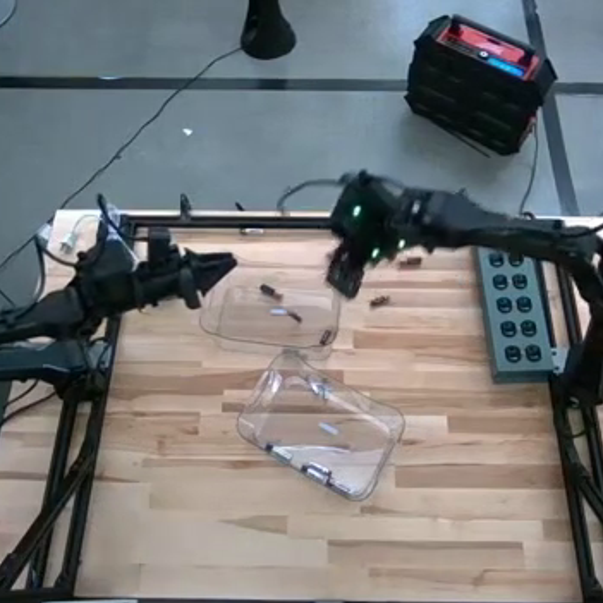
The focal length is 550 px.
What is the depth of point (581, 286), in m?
0.697
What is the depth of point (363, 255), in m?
0.860
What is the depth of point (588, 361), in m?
0.877
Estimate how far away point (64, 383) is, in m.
0.922
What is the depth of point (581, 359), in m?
0.882
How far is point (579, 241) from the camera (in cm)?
67.4
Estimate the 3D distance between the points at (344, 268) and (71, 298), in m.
0.410
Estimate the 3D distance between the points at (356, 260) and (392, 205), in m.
0.137
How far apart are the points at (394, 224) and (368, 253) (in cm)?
10.9
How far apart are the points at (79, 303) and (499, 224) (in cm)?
60.5
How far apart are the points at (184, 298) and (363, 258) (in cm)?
28.2
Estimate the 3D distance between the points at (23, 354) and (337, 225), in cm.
53.6
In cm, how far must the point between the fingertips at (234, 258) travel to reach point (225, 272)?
3.6
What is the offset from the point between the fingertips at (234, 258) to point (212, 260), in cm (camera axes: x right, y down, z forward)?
-3.8, 0.2, 0.8
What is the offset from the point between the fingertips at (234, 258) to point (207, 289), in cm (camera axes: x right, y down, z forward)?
-3.7, 5.2, -3.8
